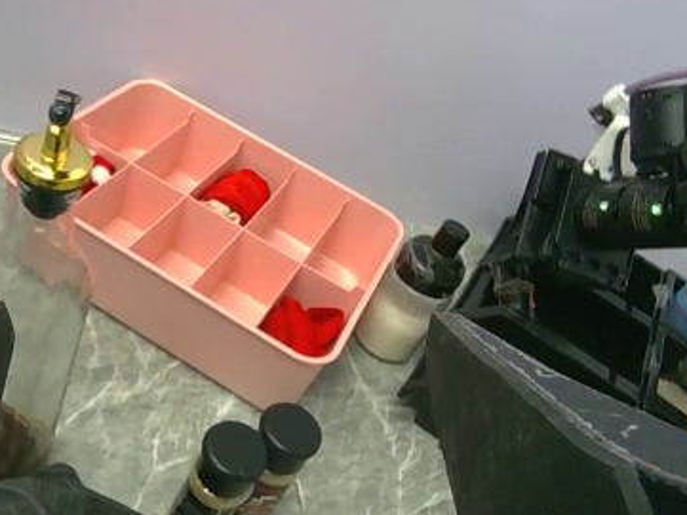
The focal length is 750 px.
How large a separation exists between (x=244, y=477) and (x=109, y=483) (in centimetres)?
12.7

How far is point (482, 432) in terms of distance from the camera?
11.7 cm

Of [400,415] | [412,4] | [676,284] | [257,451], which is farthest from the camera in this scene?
[676,284]

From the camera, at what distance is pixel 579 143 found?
0.876 m

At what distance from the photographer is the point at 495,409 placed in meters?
0.111

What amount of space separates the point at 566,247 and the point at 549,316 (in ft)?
0.523

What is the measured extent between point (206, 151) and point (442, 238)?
264 millimetres

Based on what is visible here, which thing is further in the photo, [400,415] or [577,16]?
[577,16]

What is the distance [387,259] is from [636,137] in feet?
0.716

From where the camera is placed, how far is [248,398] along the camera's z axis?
1.939 feet

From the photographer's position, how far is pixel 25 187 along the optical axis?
1.035 feet

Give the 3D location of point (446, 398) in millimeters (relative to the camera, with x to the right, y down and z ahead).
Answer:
(18, 25, 137)

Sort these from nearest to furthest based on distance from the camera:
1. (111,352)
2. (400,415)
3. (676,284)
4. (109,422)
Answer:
(109,422), (111,352), (400,415), (676,284)

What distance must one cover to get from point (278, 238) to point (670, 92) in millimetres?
369

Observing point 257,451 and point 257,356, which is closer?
point 257,451

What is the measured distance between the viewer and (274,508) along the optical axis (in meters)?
0.540

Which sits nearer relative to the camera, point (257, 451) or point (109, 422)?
point (257, 451)

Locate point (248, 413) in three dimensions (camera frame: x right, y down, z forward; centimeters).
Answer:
(-7.6, 12.4, 59.0)

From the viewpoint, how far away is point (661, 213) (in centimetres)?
57.7

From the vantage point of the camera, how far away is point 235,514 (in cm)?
50.2

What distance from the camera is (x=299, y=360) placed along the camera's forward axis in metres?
0.541

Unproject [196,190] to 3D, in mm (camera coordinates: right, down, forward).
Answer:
(-134, -61, 670)

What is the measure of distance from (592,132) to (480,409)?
0.809 metres
